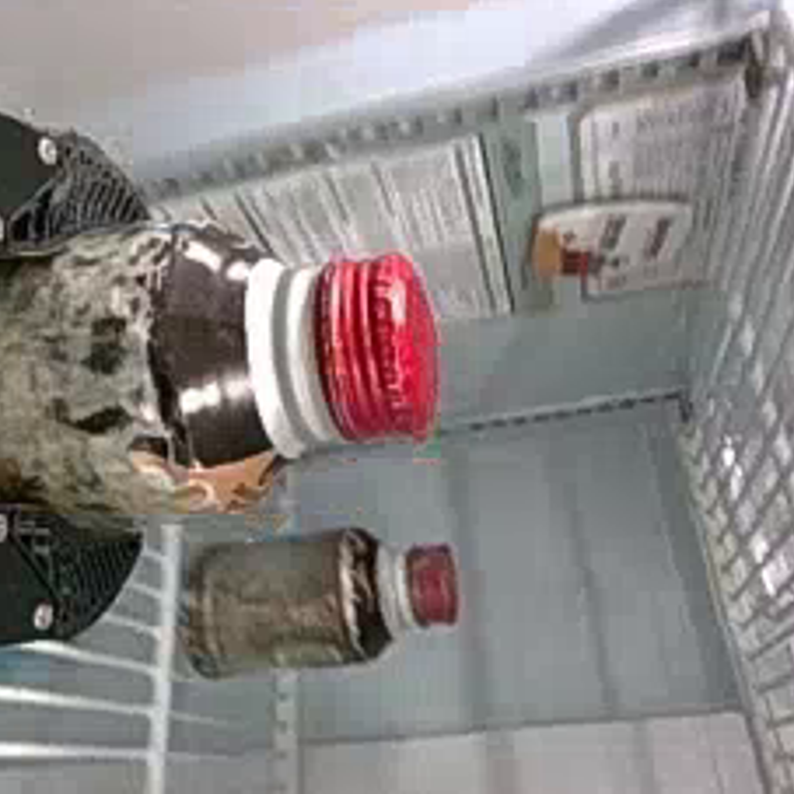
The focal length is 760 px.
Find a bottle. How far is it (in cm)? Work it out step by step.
Location: (306, 599)
Edge pixels: (182, 614), (456, 584)
Span in pixels = sqrt((456 - 182)^2 + (614 - 584)^2) = 276 px
Actual span ≈ 12.8 cm
Depth = focal length * actual span / span in pixels = 760 * 12.8 / 276 = 35.2 cm
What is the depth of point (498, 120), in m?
0.284
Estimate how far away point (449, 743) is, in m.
0.455
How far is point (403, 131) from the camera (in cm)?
28.7
